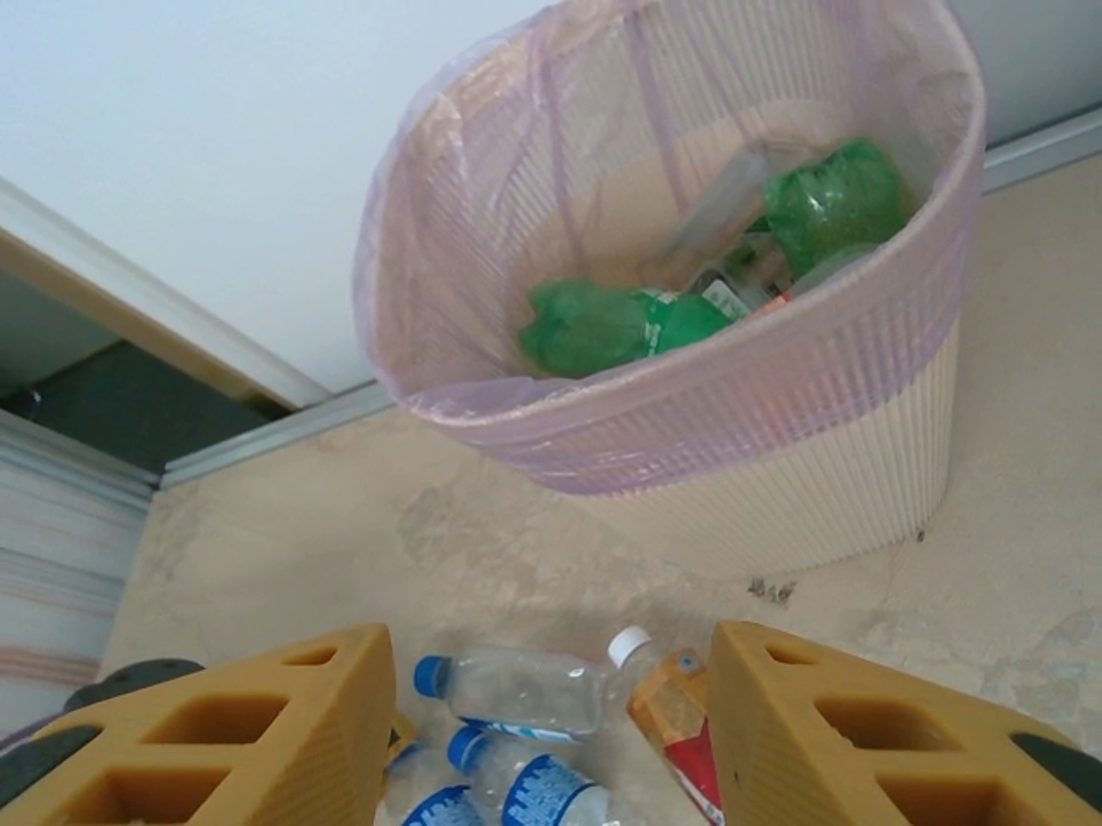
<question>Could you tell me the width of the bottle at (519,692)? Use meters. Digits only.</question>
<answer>0.054</answer>
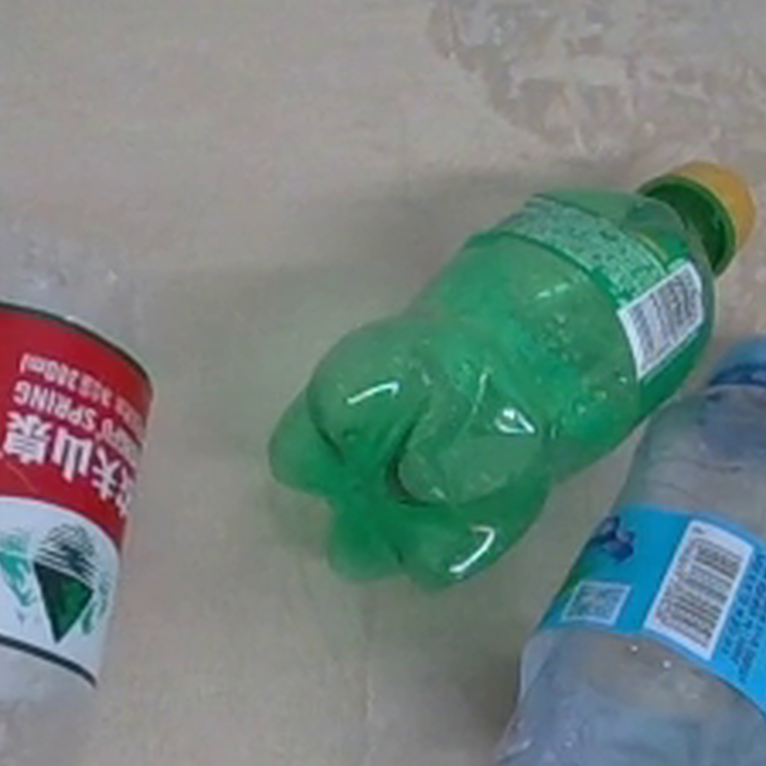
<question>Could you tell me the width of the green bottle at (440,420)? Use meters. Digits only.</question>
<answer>0.056</answer>
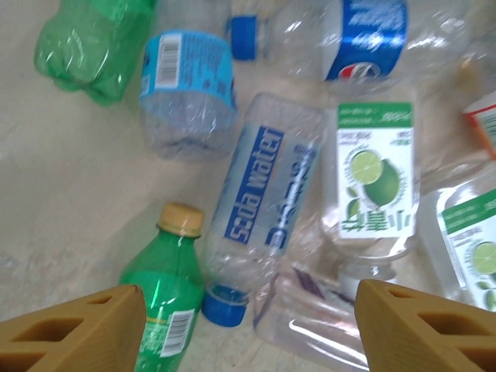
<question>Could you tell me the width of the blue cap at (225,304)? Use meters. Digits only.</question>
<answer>0.030</answer>
